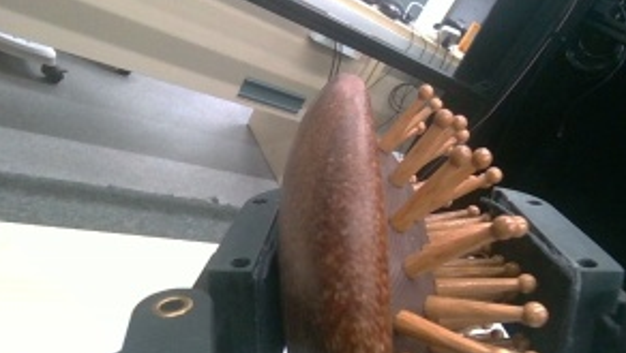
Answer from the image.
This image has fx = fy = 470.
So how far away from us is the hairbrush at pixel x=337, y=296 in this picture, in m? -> ~0.072 m
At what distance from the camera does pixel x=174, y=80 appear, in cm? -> ~132.3 cm
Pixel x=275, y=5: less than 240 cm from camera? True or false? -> True
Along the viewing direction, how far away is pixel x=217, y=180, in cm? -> ~162.8 cm
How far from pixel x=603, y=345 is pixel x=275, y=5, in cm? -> ~95.9 cm
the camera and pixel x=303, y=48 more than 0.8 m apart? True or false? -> True
